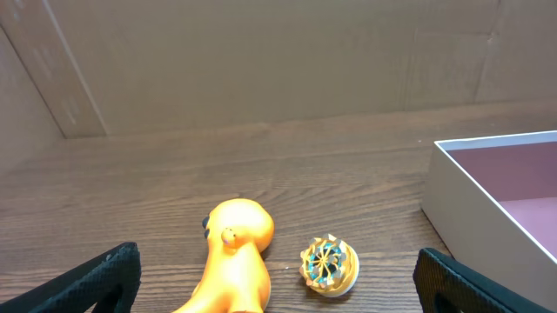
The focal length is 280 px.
Sliding the orange dinosaur toy at (232, 289) away from the small round gold toy at (329, 269)? Push it right or left, as the camera sees it?
left

To slide the small round gold toy at (329, 269) away from the orange dinosaur toy at (232, 289), which way should I push it, left or right, from the camera's view?
right

